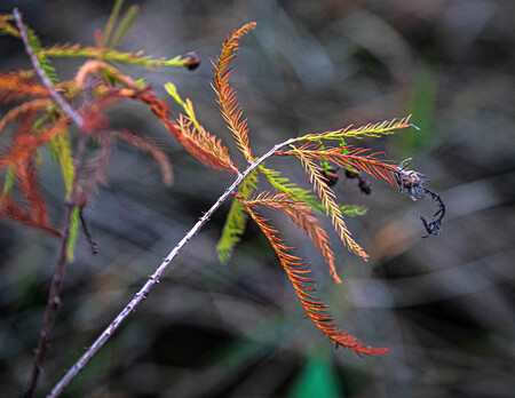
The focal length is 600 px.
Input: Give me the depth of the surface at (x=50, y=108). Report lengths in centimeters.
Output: 21.8 centimeters, roughly.
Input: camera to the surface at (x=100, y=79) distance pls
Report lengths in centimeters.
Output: Its depth is about 21.7 centimeters.
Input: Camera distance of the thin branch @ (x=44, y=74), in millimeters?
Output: Approximately 208 millimeters.
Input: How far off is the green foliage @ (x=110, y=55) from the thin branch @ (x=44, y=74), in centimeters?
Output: approx 2.4 centimeters
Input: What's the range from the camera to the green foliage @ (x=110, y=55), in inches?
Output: 8.5 inches from the camera.
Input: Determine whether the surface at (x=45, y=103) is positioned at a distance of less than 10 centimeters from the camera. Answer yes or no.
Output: No.
